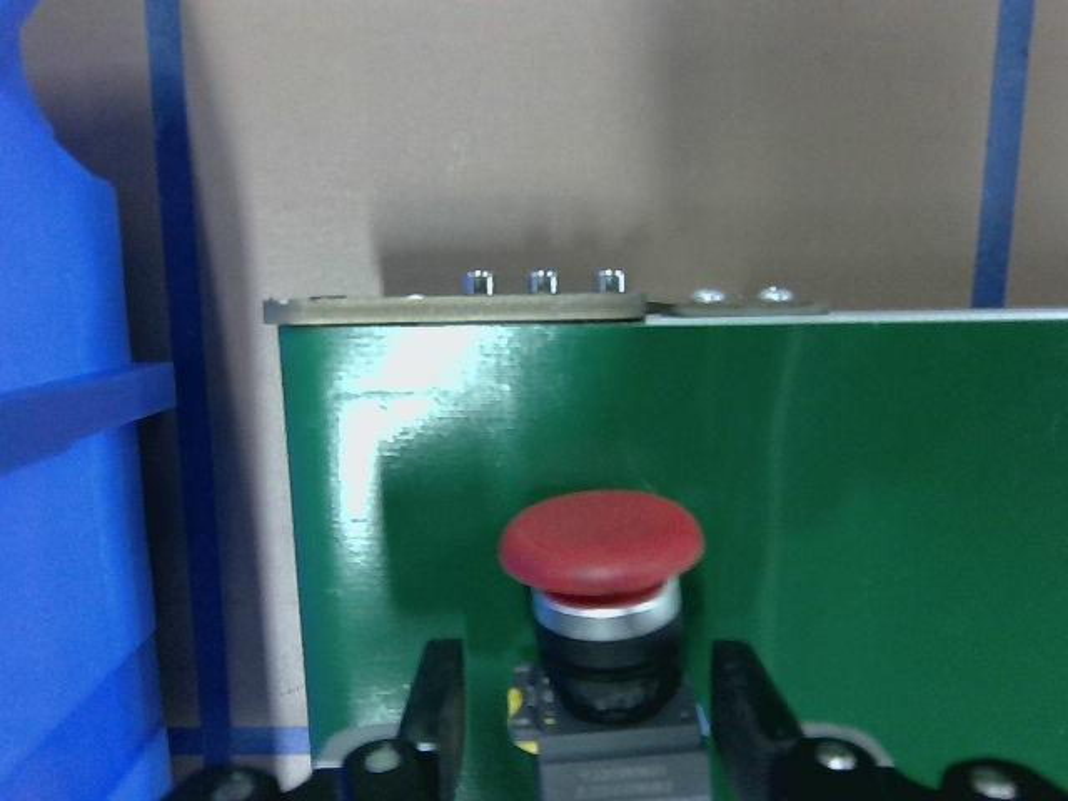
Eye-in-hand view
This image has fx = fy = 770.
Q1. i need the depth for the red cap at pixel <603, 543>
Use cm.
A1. 15.5cm

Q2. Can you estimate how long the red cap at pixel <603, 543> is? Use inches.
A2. 1.7in

